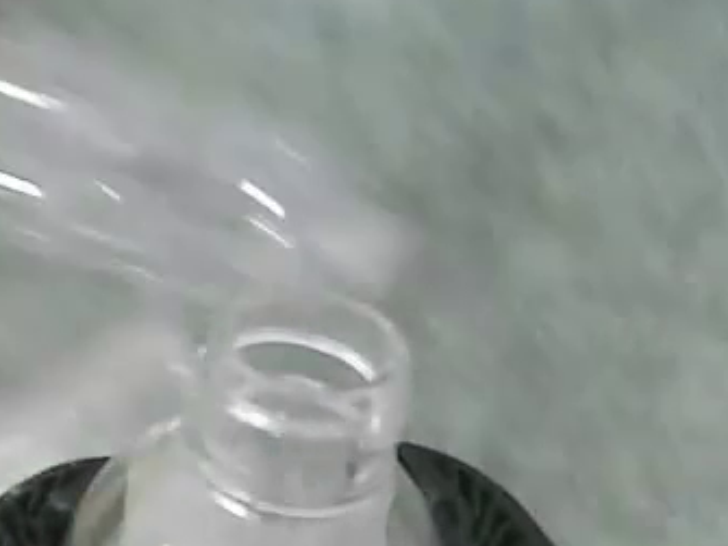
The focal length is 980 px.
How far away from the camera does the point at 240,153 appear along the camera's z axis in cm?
22.3

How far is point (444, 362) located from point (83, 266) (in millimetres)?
88

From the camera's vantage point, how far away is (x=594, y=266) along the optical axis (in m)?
0.244

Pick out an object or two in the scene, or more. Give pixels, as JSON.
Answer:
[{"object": "clear bottle", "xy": [290, 390]}]

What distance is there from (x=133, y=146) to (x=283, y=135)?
0.034 meters

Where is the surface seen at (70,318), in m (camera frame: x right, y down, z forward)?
(-0.066, 0.010, 0.218)

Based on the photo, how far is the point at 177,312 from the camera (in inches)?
8.78

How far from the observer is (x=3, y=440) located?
8.53 inches

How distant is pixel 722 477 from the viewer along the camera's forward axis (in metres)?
0.256

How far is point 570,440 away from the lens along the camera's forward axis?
24.6 centimetres

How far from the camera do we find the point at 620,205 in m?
0.244

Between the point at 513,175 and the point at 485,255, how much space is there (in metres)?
0.020

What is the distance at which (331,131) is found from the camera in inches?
8.96

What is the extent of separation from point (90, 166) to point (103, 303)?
31 mm

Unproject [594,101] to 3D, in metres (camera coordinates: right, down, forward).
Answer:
(0.055, -0.041, 0.241)
